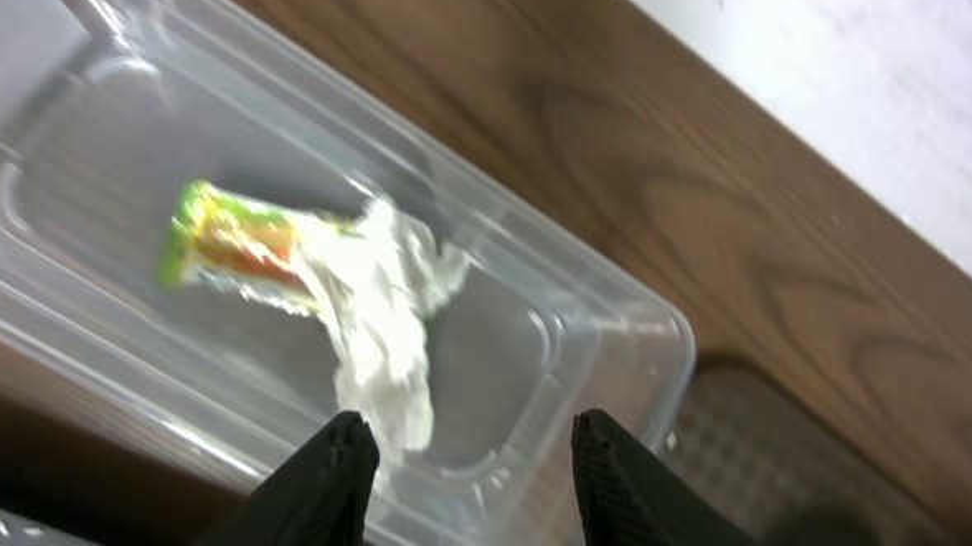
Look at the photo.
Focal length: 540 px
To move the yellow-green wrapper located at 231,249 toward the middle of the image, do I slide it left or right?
right
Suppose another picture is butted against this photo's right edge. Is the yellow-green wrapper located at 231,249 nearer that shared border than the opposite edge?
no
